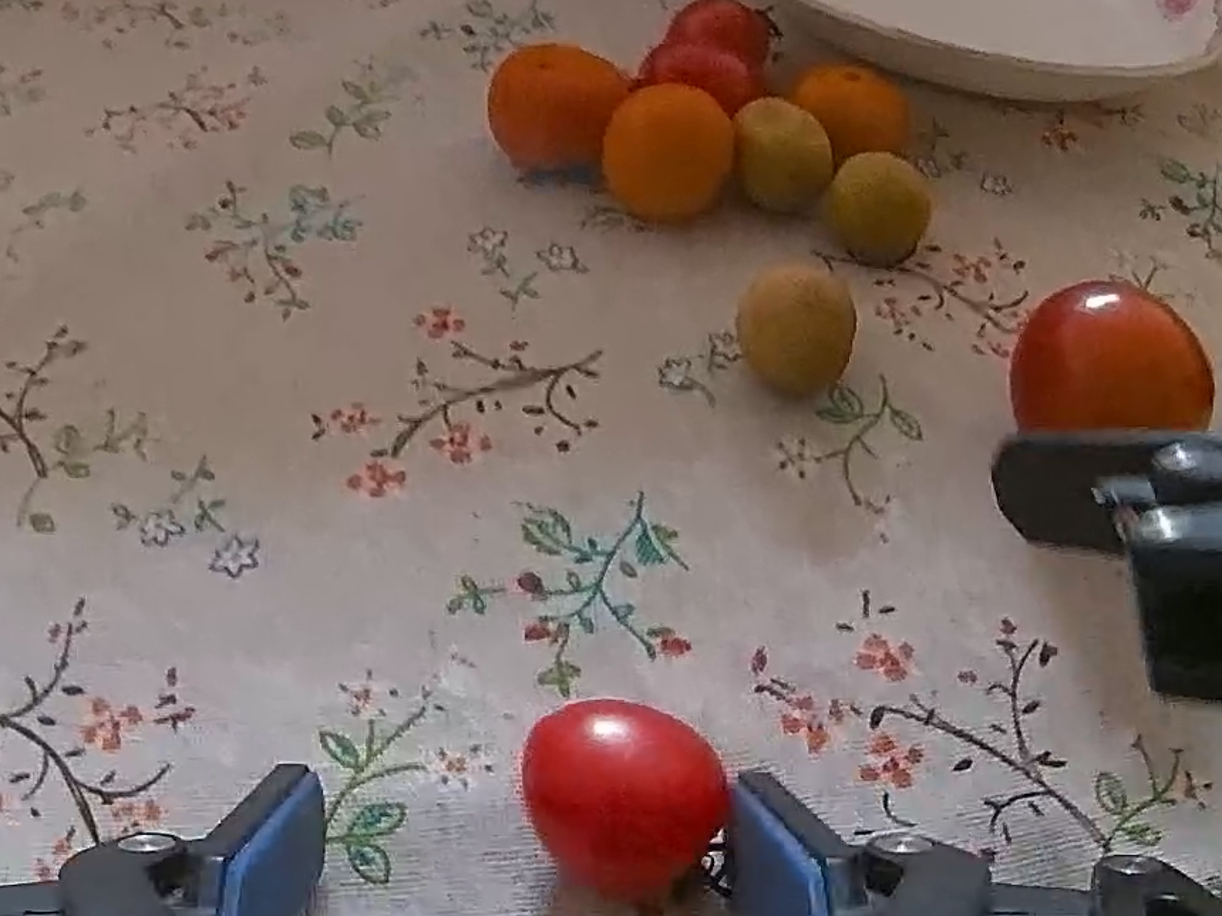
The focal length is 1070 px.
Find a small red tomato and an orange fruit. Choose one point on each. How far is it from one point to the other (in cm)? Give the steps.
Small red tomato: at (623, 792), depth ≈ 14.1 cm
Orange fruit: at (672, 144), depth ≈ 23.5 cm
Difference in the image plane ≈ 12.9 cm
Depth difference = 23.5 − 14.1 = 9.4 cm
Distance = √(difference in the image plane² + depth difference²) = √(12.9² + 9.4²) = 16.0 cm
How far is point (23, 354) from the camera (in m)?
0.234
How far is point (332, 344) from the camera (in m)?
0.232
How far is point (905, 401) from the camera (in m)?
0.217
